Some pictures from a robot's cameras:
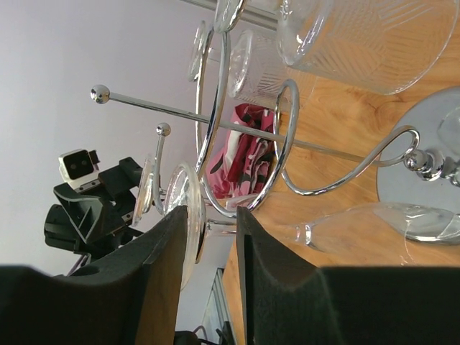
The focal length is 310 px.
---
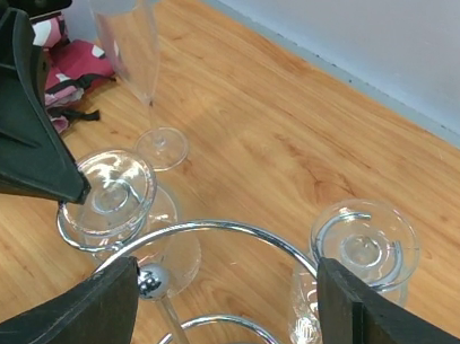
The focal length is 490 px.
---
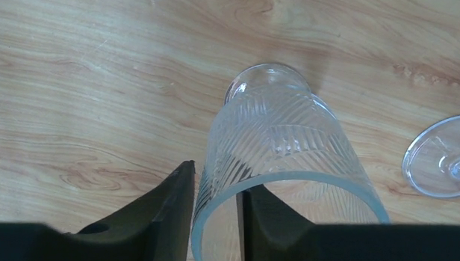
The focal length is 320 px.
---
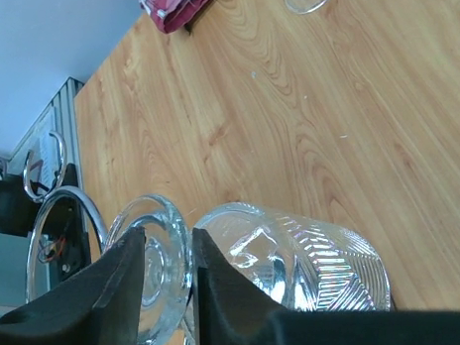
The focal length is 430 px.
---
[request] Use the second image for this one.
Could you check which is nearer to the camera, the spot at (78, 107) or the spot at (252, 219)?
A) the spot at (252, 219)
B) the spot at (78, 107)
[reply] A) the spot at (252, 219)
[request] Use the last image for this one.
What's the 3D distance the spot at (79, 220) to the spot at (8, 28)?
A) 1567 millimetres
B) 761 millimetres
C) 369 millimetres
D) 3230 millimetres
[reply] C) 369 millimetres
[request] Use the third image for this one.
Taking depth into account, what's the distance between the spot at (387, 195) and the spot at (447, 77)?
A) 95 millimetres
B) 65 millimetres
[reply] A) 95 millimetres
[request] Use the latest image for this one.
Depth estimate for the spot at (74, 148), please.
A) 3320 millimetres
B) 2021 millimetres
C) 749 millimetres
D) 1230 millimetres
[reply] C) 749 millimetres
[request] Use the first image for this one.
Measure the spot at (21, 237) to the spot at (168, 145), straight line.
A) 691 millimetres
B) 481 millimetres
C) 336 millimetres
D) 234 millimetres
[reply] B) 481 millimetres
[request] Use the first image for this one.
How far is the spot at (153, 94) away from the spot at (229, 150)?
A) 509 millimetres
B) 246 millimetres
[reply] B) 246 millimetres
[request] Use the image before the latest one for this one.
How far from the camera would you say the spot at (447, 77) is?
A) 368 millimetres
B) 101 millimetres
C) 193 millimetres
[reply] C) 193 millimetres
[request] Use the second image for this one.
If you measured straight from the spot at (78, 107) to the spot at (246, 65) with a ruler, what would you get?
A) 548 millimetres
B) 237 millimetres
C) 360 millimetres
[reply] B) 237 millimetres
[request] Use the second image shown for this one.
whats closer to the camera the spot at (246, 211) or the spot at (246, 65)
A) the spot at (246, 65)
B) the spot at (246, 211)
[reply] B) the spot at (246, 211)
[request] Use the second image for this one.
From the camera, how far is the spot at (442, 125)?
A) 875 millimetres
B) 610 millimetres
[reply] B) 610 millimetres
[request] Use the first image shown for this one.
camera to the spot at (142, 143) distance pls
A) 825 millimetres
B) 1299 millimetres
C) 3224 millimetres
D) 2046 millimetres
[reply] A) 825 millimetres
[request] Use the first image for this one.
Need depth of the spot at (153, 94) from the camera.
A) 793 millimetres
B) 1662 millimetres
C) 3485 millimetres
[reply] A) 793 millimetres
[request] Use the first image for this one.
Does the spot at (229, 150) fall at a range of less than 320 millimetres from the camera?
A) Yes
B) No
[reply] B) No
